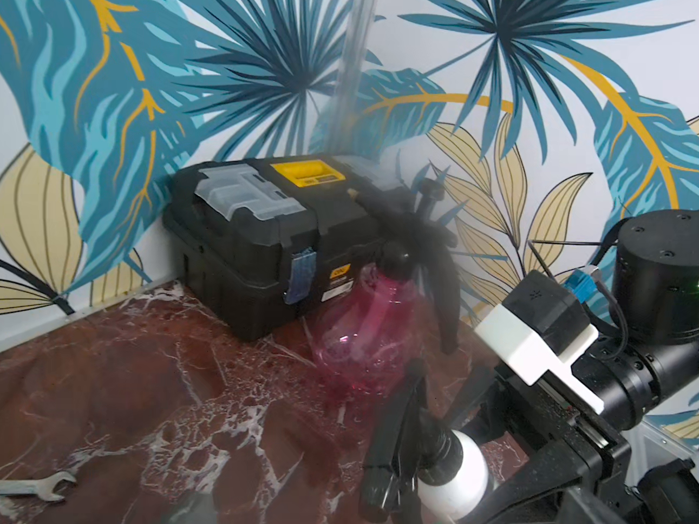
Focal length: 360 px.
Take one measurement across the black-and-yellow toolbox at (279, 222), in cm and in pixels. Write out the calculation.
Real size ≈ 38.7 cm
Endpoints: (182, 273), (380, 171)
Apparent size = √((380 - 182)² + (273 - 171)²) = 223 px
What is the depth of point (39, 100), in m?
0.370
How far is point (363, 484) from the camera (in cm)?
15.0
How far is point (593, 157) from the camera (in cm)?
61.3
